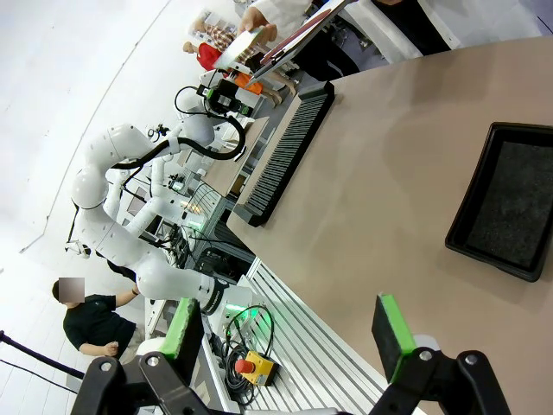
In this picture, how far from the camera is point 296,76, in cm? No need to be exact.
Roughly 427 cm

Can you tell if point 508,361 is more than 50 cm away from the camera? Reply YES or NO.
NO

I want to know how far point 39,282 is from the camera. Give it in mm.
Roughly 3208 mm

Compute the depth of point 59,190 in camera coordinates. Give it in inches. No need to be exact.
Roughly 171 in

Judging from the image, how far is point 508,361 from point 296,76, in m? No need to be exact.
Roughly 4.58 m

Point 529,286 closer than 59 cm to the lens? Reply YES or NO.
YES

